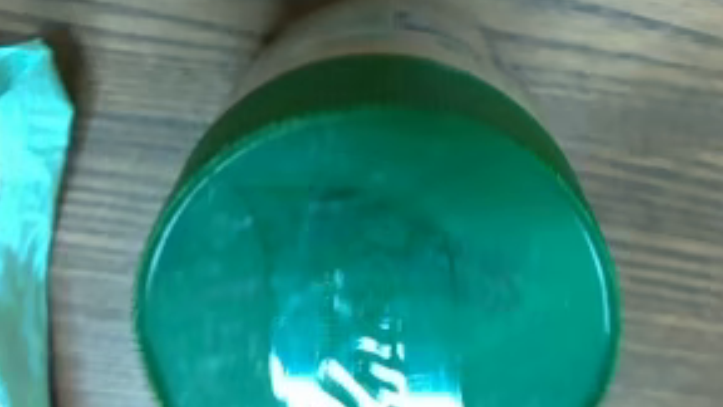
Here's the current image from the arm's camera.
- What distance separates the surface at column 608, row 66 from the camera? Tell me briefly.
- That's 7.1 in.
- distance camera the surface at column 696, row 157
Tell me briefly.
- Its depth is about 7.4 in.
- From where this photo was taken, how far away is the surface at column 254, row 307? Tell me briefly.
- It's roughly 4.4 in from the lens.
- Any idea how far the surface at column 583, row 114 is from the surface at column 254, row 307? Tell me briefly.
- ~4.1 in
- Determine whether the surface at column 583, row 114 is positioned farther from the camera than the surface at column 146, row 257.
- Yes
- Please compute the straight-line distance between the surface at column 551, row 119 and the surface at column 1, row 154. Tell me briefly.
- It's about 4.7 in.
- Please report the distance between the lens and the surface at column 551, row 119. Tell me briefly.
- Its depth is about 7.3 in.
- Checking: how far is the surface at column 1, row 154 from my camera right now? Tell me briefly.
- 6.5 in, roughly.
